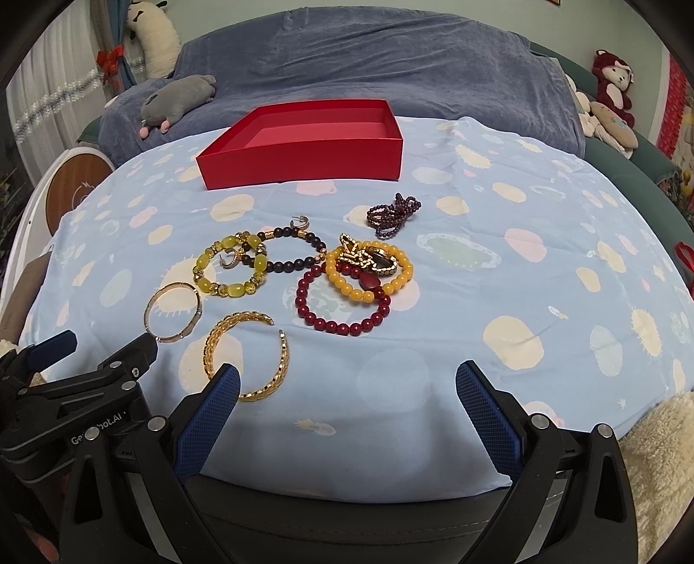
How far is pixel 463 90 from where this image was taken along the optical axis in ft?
2.871

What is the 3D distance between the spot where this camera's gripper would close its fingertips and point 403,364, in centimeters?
4.0

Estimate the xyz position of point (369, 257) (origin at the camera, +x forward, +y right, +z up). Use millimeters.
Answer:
(194, 15, 25)

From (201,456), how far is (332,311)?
124 mm

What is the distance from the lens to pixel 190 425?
66 millimetres

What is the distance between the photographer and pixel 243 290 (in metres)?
0.188

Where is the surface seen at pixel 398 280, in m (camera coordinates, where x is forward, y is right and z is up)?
(0.183, 0.035, 0.008)

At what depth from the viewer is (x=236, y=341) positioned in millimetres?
165

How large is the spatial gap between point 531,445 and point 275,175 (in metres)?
0.320

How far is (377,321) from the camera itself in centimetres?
16.9

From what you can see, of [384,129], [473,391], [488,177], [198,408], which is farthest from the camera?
[384,129]

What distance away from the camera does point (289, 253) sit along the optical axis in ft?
0.704

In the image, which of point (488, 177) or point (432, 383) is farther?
point (488, 177)

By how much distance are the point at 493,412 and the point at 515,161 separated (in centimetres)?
43.5

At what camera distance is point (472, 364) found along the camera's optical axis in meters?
0.105

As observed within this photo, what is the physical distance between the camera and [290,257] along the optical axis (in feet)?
0.695

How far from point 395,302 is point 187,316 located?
0.154 meters

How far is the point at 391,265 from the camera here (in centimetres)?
18.9

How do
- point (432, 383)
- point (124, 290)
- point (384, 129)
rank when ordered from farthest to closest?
point (384, 129), point (124, 290), point (432, 383)

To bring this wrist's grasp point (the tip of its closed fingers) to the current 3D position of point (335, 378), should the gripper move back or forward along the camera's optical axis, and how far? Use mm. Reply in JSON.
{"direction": "forward", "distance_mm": 20}

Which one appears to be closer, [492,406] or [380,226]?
[492,406]

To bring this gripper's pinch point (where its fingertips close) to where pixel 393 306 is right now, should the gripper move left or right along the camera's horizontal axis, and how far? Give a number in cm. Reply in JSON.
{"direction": "right", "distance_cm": 2.9}

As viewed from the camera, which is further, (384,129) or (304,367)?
(384,129)

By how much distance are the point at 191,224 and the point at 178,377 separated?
0.176 m

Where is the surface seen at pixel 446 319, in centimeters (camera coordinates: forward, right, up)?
(17.1, 6.5, -1.8)

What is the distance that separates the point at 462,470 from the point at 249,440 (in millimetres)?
118

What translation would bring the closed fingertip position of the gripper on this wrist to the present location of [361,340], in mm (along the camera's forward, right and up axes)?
(34, 7, 7)
